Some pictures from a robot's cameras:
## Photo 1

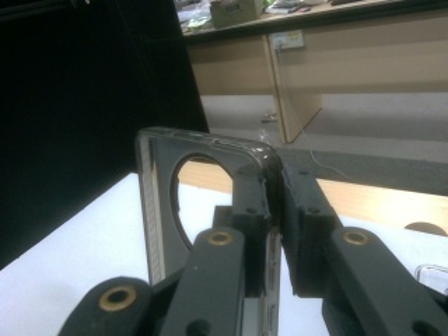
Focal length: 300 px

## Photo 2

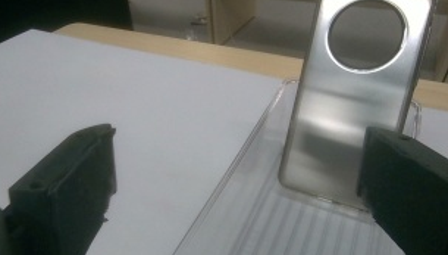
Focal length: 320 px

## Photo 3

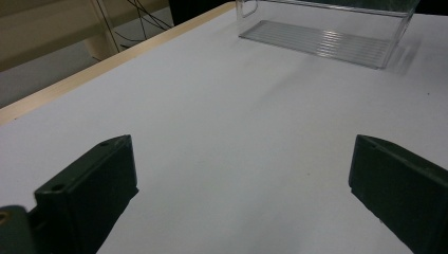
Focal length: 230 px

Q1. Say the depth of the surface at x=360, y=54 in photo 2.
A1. 1845 millimetres

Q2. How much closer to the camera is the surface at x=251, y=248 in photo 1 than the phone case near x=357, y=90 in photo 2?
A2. 166 millimetres

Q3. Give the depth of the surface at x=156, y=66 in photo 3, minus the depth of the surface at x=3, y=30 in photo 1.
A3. -703 millimetres

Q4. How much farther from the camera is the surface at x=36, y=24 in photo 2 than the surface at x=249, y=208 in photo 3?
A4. 1112 millimetres

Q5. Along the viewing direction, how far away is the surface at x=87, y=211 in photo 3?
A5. 62 millimetres

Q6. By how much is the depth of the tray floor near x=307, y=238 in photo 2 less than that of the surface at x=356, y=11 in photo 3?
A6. 66 millimetres

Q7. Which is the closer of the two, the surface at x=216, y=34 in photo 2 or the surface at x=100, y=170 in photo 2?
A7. the surface at x=100, y=170 in photo 2

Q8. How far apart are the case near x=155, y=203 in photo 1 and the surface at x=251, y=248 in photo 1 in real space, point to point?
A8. 109 millimetres

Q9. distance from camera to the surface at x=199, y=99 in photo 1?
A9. 1530 millimetres

